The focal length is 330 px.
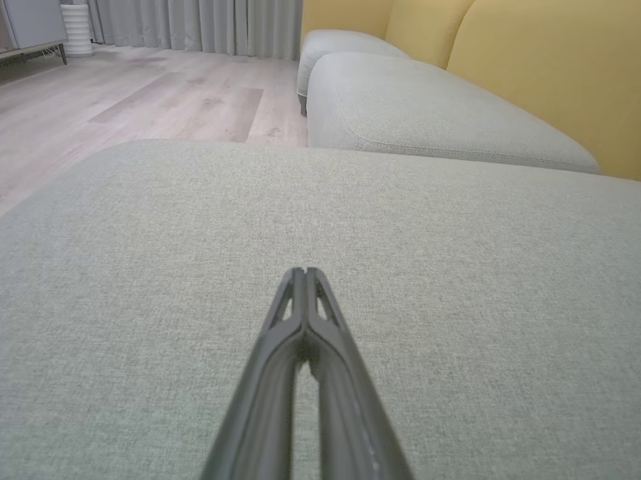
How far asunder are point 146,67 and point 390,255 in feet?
9.558

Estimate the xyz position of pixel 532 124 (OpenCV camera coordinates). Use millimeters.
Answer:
(481, -264, 763)

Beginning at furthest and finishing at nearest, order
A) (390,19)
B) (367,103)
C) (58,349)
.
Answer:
(390,19), (367,103), (58,349)

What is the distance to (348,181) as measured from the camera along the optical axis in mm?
346

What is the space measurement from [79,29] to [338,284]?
132.57 inches

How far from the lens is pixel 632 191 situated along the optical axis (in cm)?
42.7

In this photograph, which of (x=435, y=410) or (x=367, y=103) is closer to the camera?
(x=435, y=410)

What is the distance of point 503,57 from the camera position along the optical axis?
112.5cm

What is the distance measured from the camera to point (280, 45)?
130.68 inches

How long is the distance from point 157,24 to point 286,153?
144.52 inches

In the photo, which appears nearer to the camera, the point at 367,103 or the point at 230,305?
the point at 230,305

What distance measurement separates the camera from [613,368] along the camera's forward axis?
19.4 centimetres

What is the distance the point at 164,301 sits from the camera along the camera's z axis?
19.5 cm

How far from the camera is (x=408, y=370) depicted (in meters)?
0.179

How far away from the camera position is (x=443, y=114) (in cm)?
70.3

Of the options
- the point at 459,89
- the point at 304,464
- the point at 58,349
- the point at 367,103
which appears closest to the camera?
the point at 304,464

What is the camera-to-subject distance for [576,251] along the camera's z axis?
280 mm

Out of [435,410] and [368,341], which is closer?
[435,410]

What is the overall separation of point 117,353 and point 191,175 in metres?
0.210

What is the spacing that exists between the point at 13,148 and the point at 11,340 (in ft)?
4.761

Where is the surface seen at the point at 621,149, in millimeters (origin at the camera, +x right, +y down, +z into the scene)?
(630, -191, 694)

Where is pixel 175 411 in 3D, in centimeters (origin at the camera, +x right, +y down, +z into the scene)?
(-7.0, 8.3, 14.9)

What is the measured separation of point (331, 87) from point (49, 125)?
1.270m
